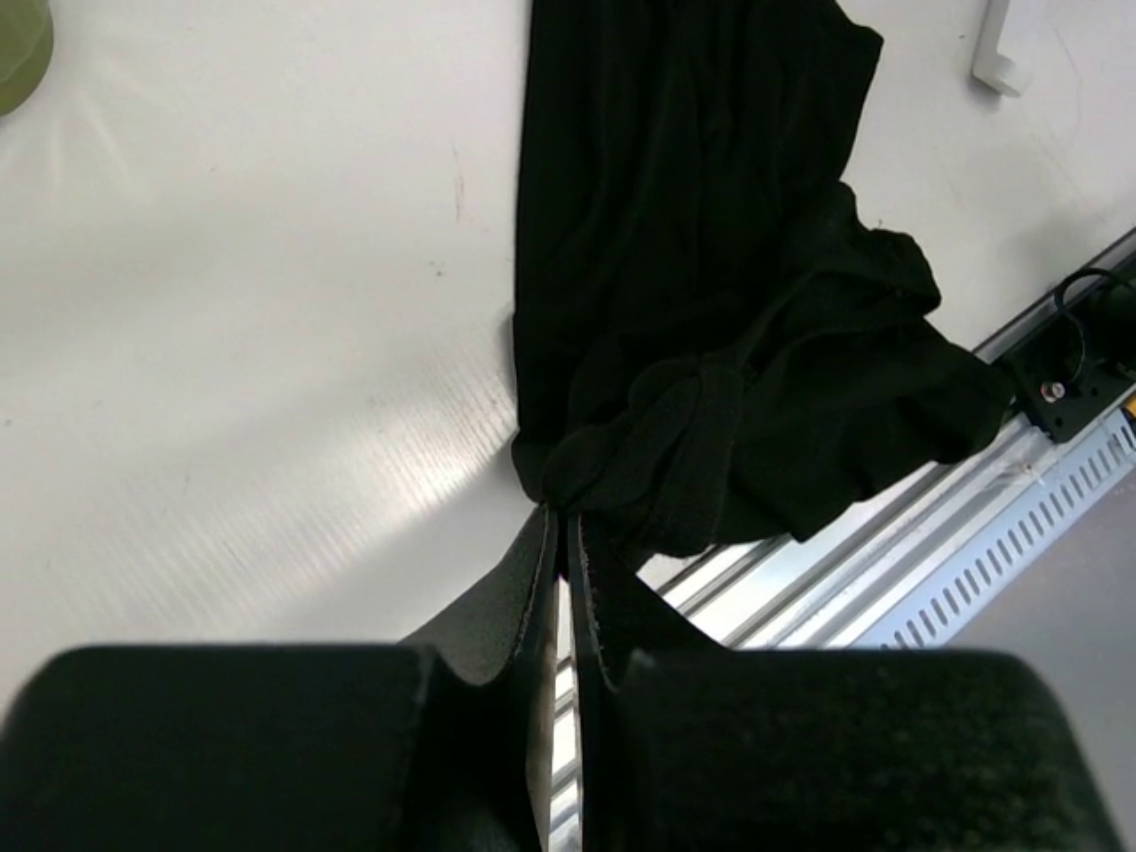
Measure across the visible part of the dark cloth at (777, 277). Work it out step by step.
True size ~ 24.1 cm
Opposite edges: (517, 277), (932, 277)
Size in the image = 932 - 517 = 415 px
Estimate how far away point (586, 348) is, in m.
0.360
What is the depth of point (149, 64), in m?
0.333
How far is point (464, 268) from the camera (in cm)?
36.4
